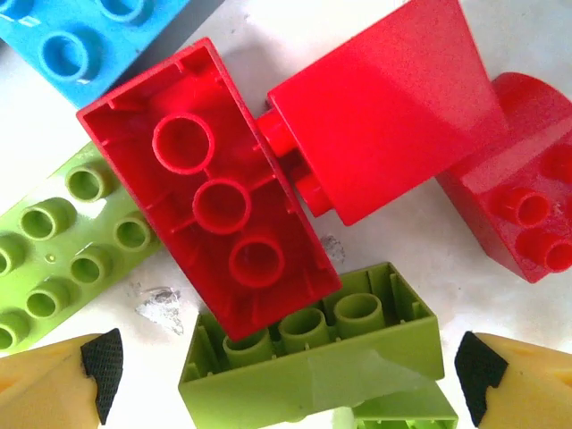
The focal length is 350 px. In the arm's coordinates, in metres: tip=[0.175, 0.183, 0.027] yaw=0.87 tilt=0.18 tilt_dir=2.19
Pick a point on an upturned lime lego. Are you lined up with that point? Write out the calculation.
Upturned lime lego: pixel (313, 358)
Where the gripper would land: (288, 351)
Gap right in the picture ~ 0.005 m
Gap up in the picture ~ 0.005 m
Picture right, in the arm's axes = (cos(yaw), sin(yaw)) = (cos(0.87), sin(0.87)) = (0.645, 0.764)
Picture up, in the arm's axes = (-sin(yaw), cos(yaw)) = (-0.764, 0.645)
Move = gap right * picture right + gap up * picture up = 0.005 * (0.645, 0.764) + 0.005 * (-0.764, 0.645) = (-0.001, 0.007) m
Goal = tip + move = (0.175, 0.183) + (-0.001, 0.007) = (0.174, 0.190) m
Distance to move = sqrt((-0.001)**2 + 0.007**2) = 0.007 m
Lined up (within 0.02 m)? 0.007 < 0.02, so yes
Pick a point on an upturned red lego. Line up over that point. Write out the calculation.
Upturned red lego: pixel (215, 191)
Where the gripper would land: (288, 351)
Gap right in the picture ~ -0.018 m
Gap up in the picture ~ 0.043 m
Picture right, in the arm's axes = (cos(yaw), sin(yaw)) = (cos(0.87), sin(0.87)) = (0.645, 0.764)
Picture up, in the arm's axes = (-sin(yaw), cos(yaw)) = (-0.764, 0.645)
Move = gap right * picture right + gap up * picture up = -0.018 * (0.645, 0.764) + 0.043 * (-0.764, 0.645) = (-0.044, 0.014) m
Goal = tip + move = (0.175, 0.183) + (-0.044, 0.014) = (0.131, 0.197) m
Distance to move = sqrt((-0.044)**2 + 0.014**2) = 0.046 m
Already lined up (within 0.02 m)? 0.046 >= 0.02, so no
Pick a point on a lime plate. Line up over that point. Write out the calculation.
Lime plate: pixel (63, 242)
Where the gripper would land: (288, 351)
Gap right in the picture ~ -0.060 m
Gap up in the picture ~ 0.028 m
Picture right, in the arm's axes = (cos(yaw), sin(yaw)) = (cos(0.87), sin(0.87)) = (0.645, 0.764)
Picture up, in the arm's axes = (-sin(yaw), cos(yaw)) = (-0.764, 0.645)
Move = gap right * picture right + gap up * picture up = -0.060 * (0.645, 0.764) + 0.028 * (-0.764, 0.645) = (-0.060, -0.028) m
Goal = tip + move = (0.175, 0.183) + (-0.060, -0.028) = (0.115, 0.155) m
Distance to move = sqrt((-0.060)**2 + (-0.028)**2) = 0.066 m
Already lined up (within 0.02 m)? 0.066 >= 0.02, so no
